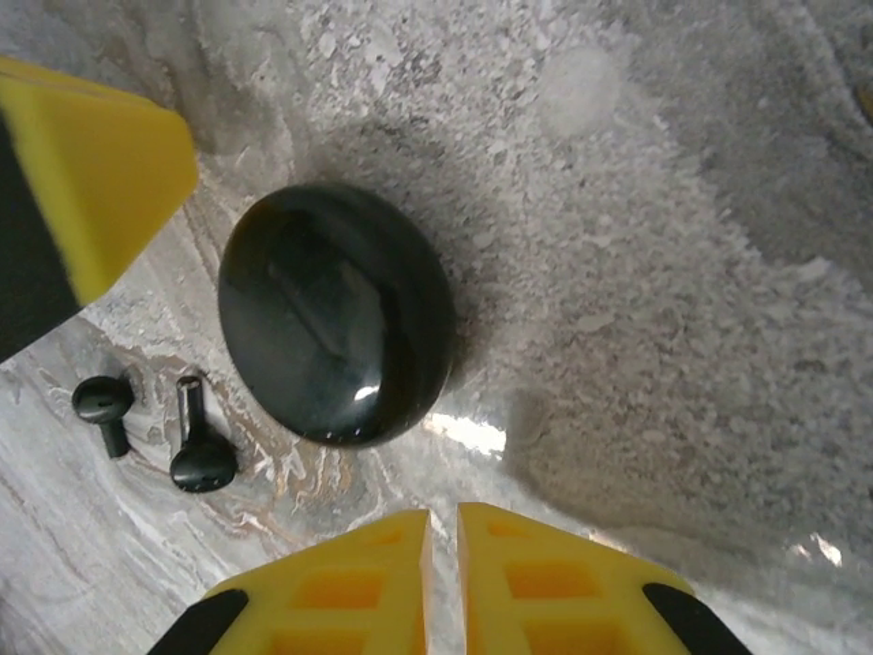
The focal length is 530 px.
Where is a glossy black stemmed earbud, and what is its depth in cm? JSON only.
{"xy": [101, 399], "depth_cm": 16.5}
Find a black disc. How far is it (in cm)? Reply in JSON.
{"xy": [337, 313], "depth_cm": 8.7}
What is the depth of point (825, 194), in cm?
6.5
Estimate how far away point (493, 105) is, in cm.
8.3
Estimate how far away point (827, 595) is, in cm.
7.8
